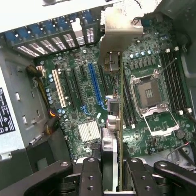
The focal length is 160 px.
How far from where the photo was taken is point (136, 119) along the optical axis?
0.376 m

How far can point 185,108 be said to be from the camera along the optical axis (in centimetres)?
36.1

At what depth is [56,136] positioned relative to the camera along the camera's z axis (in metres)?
0.307

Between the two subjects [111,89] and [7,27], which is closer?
[7,27]

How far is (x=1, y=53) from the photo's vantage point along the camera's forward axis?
238mm

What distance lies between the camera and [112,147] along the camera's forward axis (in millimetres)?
124

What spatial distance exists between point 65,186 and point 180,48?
1.236 ft

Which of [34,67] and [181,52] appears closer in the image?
[34,67]

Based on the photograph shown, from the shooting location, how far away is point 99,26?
323 mm

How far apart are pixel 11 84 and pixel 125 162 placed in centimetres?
21.1

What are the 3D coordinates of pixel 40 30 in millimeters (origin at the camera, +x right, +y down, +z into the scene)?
(-89, -106, 251)

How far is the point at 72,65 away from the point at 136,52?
0.149m

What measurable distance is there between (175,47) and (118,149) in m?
0.311

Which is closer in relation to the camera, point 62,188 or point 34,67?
point 62,188

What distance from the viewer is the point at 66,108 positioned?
0.373 metres

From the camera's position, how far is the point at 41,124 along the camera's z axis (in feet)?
1.029

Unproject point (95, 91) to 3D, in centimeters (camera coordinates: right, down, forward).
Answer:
(-0.5, -1.5, 36.5)
